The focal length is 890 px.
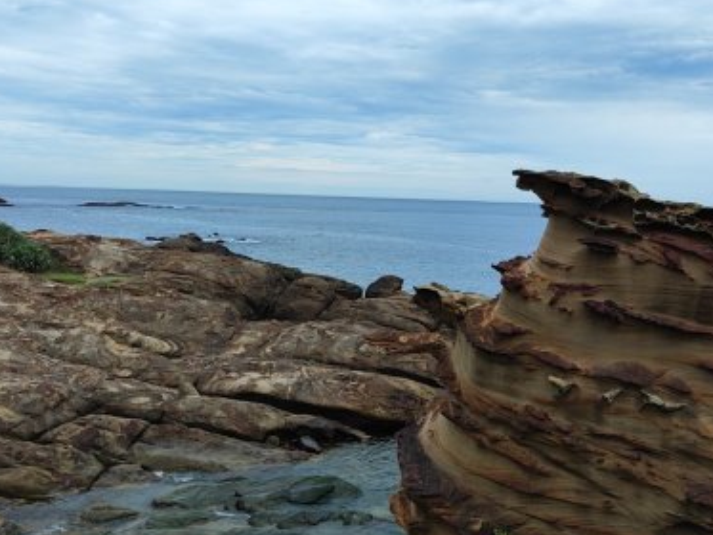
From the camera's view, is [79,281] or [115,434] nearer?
[115,434]

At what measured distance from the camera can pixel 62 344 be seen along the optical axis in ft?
89.3

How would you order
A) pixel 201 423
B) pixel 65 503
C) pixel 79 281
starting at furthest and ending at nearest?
pixel 79 281 → pixel 201 423 → pixel 65 503

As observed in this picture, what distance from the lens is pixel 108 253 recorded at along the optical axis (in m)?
35.8

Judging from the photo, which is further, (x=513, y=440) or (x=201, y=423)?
(x=201, y=423)

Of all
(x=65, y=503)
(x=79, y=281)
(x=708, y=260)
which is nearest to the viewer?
(x=708, y=260)

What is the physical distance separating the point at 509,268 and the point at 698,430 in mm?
2975

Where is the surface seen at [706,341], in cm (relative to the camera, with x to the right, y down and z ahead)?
(389, 83, 964)

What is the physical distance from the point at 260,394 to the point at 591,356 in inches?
687

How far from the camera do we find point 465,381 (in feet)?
36.6

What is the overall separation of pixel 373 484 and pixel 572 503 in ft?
43.8

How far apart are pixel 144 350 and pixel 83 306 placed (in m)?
2.97

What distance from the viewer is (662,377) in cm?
972

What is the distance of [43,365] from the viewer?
25.6 metres

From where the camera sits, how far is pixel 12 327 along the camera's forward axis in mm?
27667

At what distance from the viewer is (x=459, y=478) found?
1088 centimetres

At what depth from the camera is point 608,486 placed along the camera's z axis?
991 cm

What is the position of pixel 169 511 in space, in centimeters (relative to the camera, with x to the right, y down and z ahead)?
(-419, 550, 2093)

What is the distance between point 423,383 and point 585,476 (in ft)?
62.1

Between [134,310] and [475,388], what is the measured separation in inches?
820

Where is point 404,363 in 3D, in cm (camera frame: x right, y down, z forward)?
(157, 312, 2895)

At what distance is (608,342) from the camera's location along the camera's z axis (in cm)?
1007

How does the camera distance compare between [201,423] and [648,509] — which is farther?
[201,423]
